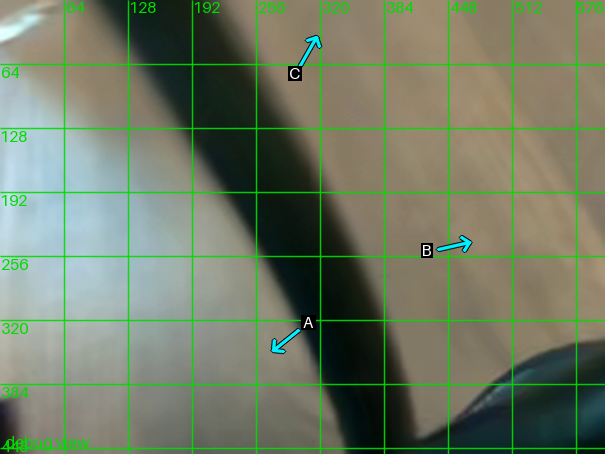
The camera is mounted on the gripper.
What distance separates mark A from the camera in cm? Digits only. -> 53.0
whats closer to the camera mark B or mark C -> mark B
